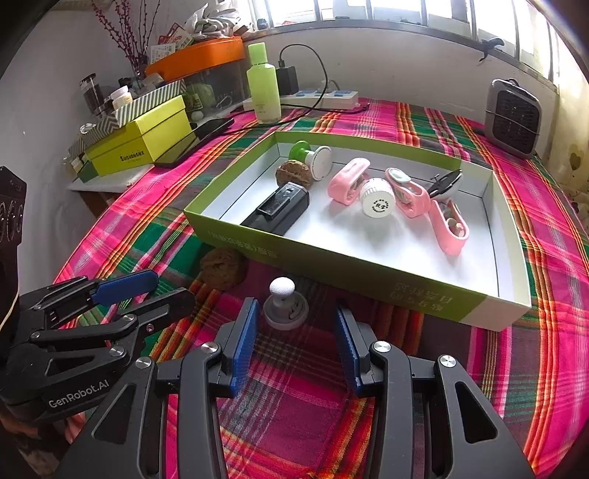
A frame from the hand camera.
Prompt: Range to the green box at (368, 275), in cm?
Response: About 11.3 cm.

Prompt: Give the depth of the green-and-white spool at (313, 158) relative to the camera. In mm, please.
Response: The depth is 191 mm.

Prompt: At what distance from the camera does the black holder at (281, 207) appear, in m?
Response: Its depth is about 0.163 m.

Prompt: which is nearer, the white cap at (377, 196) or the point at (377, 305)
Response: the point at (377, 305)

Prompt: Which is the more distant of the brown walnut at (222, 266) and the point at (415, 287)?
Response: The brown walnut at (222, 266) is further away.

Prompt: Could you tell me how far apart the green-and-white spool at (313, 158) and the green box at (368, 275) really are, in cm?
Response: Roughly 12.3 cm in a straight line.

